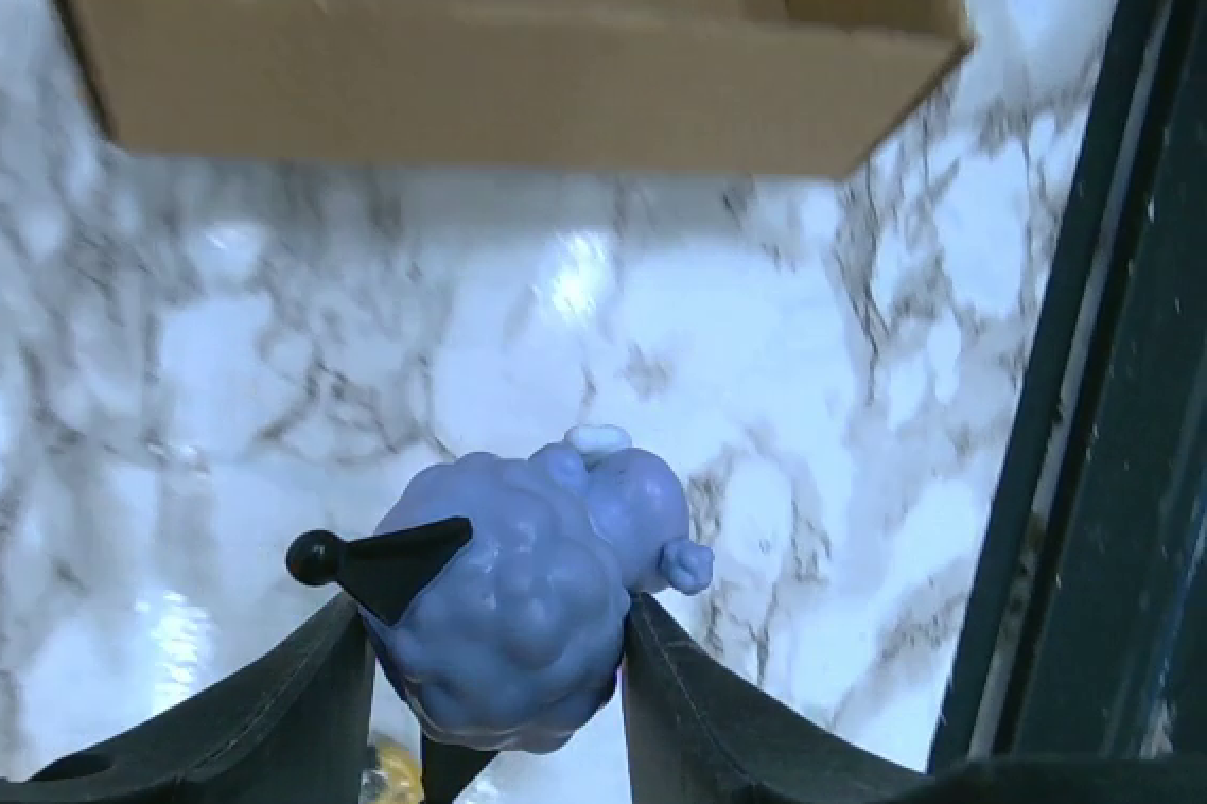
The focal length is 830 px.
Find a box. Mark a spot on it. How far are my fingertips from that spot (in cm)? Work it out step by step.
Where the fingertips would meet: at (498, 611), depth ≈ 14.9 cm
Box: at (766, 81), depth ≈ 18.0 cm
Ahead = object depth - fingertip depth = 18.0 - 14.9 = 3.1 cm
Right of the fingertips ≈ 5.7 cm
Down from the fingertips ≈ -11.2 cm
Distance = sqrt(ahead^2 + right^2 + down^2) = sqrt(3.1^2 + 5.7^2 + (-11.2)^2) = 12.9 cm
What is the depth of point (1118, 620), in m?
0.317
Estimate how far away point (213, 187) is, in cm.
21.1
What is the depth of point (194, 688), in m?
0.226
